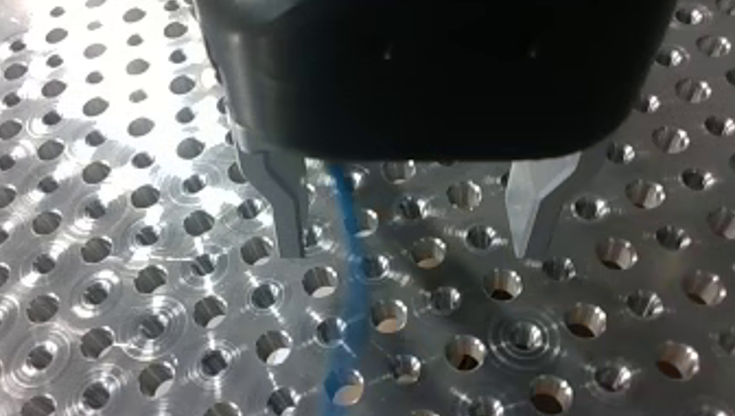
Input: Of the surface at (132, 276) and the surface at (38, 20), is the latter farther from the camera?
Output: yep
